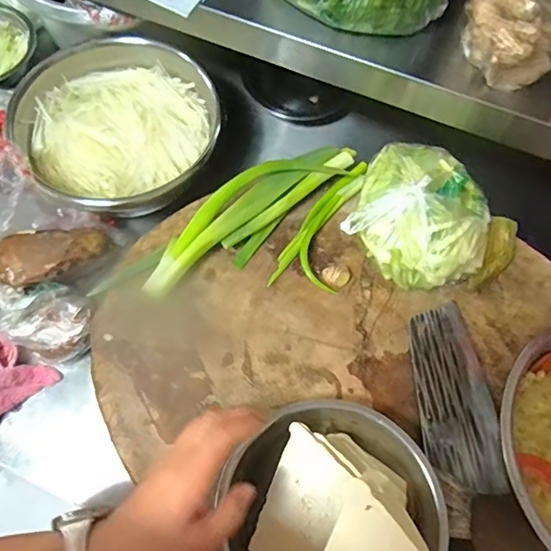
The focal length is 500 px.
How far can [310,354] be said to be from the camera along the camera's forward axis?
510mm

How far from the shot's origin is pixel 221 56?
72.1 cm

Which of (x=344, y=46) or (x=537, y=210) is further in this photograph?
(x=537, y=210)

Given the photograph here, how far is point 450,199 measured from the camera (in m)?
0.503

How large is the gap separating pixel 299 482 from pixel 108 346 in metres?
0.230

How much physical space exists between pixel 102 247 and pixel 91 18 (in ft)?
0.994

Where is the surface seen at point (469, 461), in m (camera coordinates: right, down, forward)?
(0.181, 0.173, 0.466)

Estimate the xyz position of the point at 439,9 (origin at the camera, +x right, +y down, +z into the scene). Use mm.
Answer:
(168, -274, 523)

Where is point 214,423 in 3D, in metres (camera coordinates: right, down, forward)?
(-0.044, 0.107, 0.356)

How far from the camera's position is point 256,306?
1.731ft

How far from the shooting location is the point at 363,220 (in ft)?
1.675

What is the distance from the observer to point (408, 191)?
49.9 centimetres

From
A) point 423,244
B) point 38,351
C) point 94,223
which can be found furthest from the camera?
point 94,223

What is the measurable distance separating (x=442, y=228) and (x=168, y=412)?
0.324 meters

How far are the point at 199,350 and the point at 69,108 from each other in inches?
15.99

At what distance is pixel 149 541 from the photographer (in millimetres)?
310

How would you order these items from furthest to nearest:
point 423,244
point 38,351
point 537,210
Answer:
point 537,210 > point 38,351 > point 423,244

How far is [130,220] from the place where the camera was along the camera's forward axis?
0.683m

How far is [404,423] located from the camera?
0.493 meters

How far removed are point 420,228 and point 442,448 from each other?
0.212 m

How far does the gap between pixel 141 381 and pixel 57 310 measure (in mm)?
136

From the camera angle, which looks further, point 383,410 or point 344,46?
point 344,46
